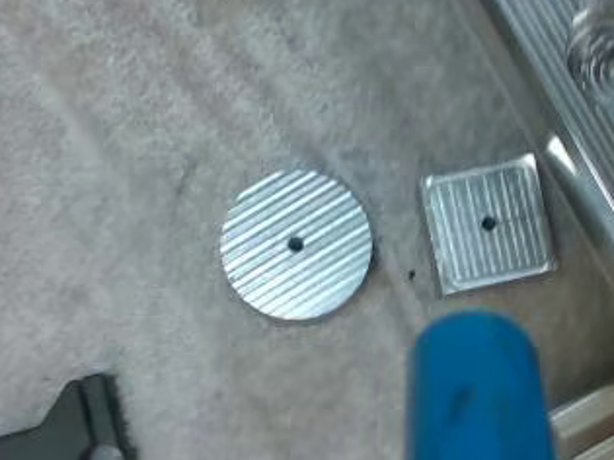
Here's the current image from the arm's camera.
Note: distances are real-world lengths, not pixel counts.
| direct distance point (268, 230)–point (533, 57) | 10.2 centimeters |
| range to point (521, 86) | 37.9 centimeters |
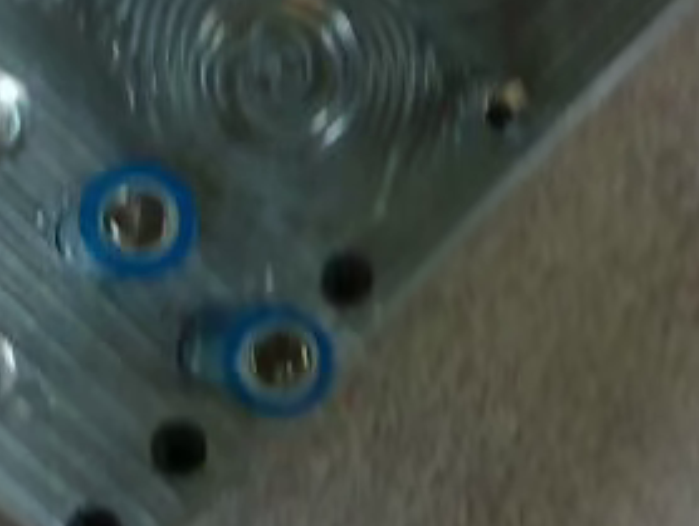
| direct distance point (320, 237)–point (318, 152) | 1.6 centimeters |
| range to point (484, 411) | 35.8 centimeters |
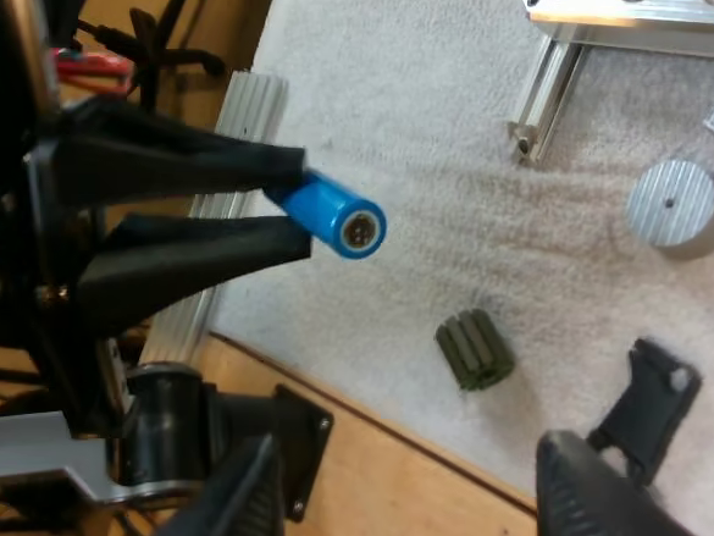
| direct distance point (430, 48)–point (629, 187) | 22.8 centimeters |
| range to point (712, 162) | 42.6 centimeters |
